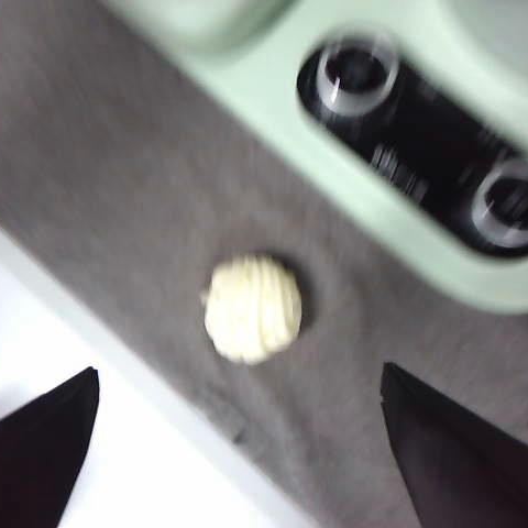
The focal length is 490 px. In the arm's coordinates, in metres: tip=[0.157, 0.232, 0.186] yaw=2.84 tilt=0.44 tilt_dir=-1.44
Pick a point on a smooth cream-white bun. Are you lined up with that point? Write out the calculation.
Smooth cream-white bun: pixel (254, 301)
Where the gripper would land: (290, 328)
Gap right in the image ≈ -0.019 m
Gap up in the image ≈ 0.013 m
Image right, in the arm's axes = (cos(yaw), sin(yaw)) = (cos(2.84), sin(2.84)) = (-0.955, 0.297)
Image up, in the arm's axes = (-sin(yaw), cos(yaw)) = (-0.297, -0.955)
Move = gap right * image right + gap up * image up = -0.019 * (-0.955, 0.297) + 0.013 * (-0.297, -0.955) = (0.014, -0.018) m
Target = tip + move = (0.157, 0.232) + (0.014, -0.018) = (0.171, 0.214) m
Distance to move = sqrt(0.014^2 + (-0.018)^2) = 0.023 m
Lined up (within 0.02 m)? 0.023 >= 0.02, so no
